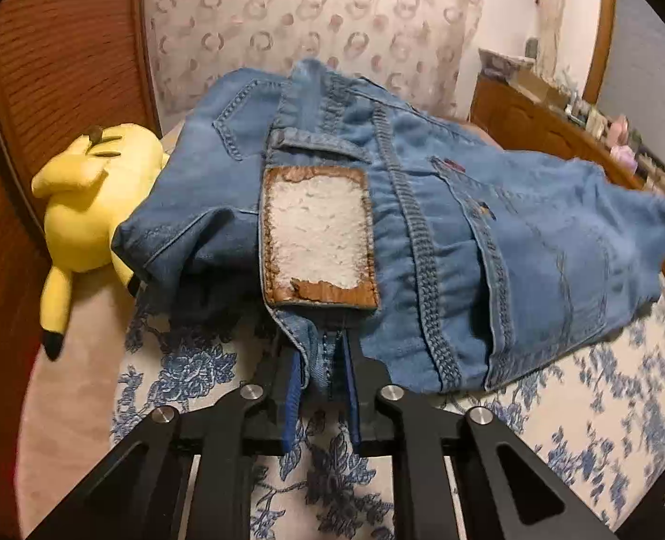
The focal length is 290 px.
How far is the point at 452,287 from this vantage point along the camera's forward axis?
127mm

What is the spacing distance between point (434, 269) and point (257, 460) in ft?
0.384

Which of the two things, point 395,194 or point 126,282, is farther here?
point 126,282

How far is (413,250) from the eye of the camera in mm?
127

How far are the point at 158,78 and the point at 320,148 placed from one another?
6.644ft

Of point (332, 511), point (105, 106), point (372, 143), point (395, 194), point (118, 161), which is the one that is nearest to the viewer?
point (332, 511)

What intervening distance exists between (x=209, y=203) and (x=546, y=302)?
0.184 meters

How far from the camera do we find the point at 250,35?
1286mm

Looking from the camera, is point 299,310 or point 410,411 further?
point 299,310

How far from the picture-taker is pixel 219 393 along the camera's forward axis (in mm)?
124

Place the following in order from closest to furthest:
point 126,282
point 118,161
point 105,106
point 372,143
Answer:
point 372,143 → point 126,282 → point 118,161 → point 105,106

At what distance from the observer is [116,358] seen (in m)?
0.319

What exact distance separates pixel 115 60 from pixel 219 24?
1077mm

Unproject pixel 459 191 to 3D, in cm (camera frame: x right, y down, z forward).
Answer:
(7.7, -4.8, 16.2)

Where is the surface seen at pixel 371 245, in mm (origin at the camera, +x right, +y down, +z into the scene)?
(16, -10, 122)

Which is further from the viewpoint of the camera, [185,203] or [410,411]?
[185,203]

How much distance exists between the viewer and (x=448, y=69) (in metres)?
1.544

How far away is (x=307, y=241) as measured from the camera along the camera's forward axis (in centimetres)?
11.6

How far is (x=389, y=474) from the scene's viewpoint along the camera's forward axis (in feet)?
0.340

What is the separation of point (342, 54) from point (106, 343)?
6.222 ft

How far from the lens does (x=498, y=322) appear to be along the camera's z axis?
0.126 metres

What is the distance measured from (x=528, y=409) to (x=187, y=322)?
0.197m

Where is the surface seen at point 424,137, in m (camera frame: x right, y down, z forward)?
(0.068, -0.097, 0.193)
